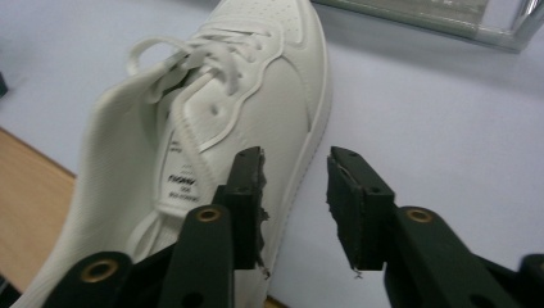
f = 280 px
does the camera sit more than 4.5 centimetres from point column 90, row 184
(yes/no)
=> Yes.
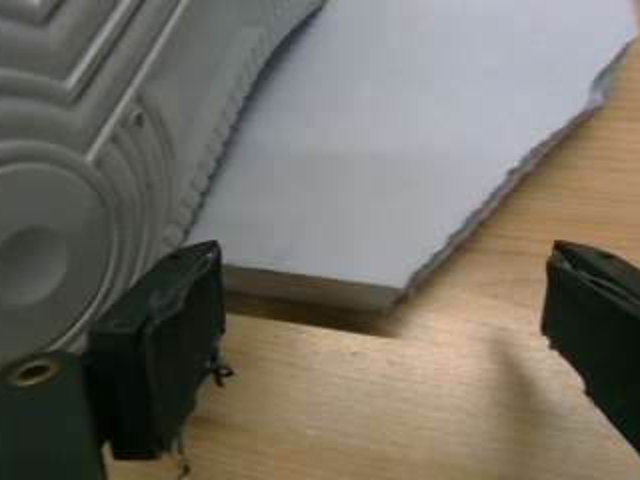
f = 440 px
does the camera sit more than 5 centimetres from the wooden table located at column 403, row 401
(yes/no)
=> Yes.
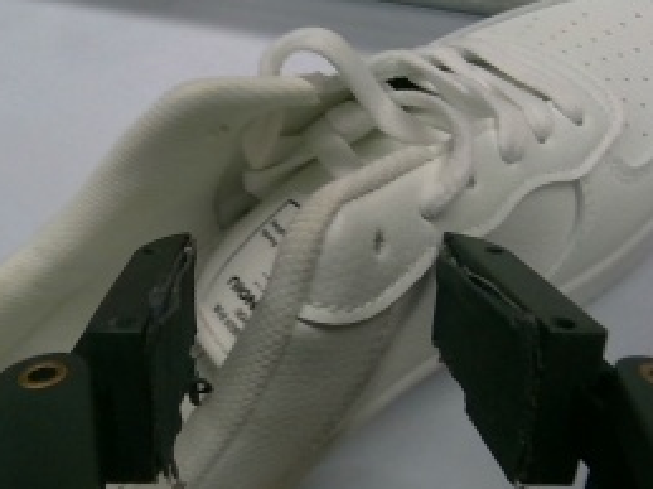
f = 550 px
does the camera sit more than 7.9 centimetres from the sneaker located at column 392, row 195
(yes/no)
=> Yes.
